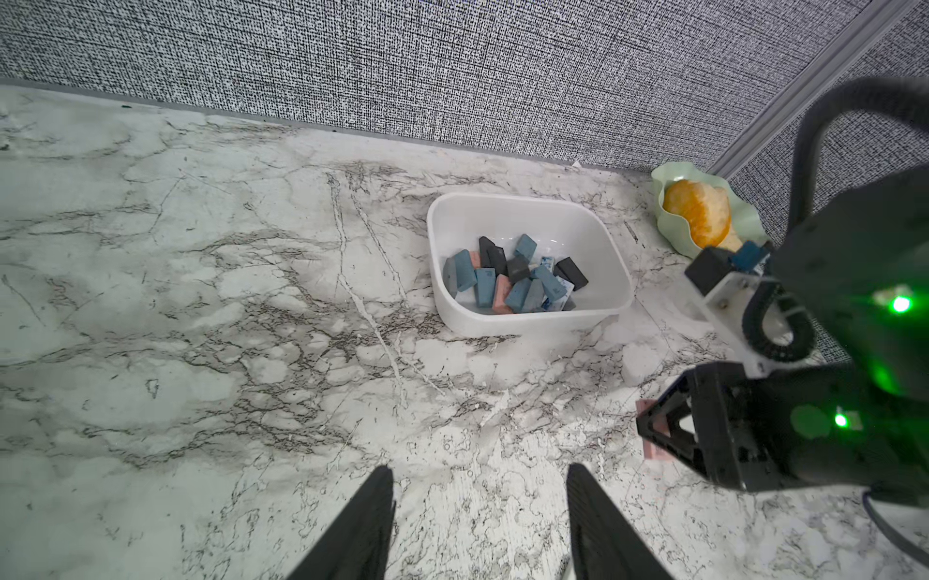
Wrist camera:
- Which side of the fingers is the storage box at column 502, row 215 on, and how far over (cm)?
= 4 right
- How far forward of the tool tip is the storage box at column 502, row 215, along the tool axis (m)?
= 0.36
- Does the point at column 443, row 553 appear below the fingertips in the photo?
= yes
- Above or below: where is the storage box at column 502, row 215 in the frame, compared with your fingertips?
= above
